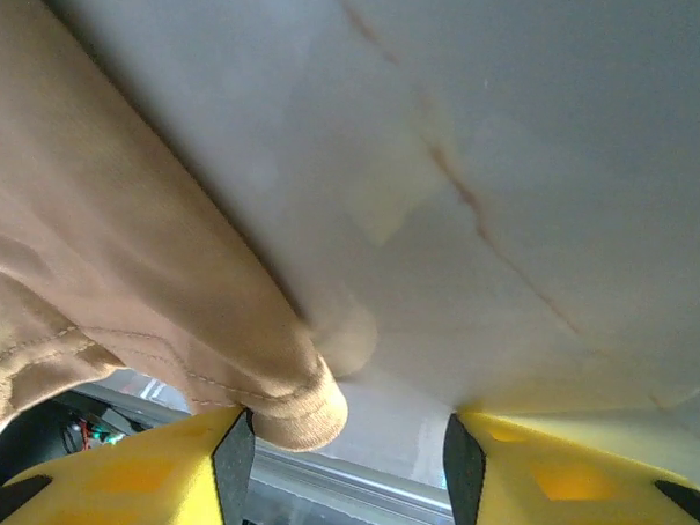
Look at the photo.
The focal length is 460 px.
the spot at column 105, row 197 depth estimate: 65 mm
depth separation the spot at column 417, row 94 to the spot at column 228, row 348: 42 mm
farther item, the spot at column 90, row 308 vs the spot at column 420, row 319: The spot at column 90, row 308
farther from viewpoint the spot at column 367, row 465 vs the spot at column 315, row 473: The spot at column 315, row 473
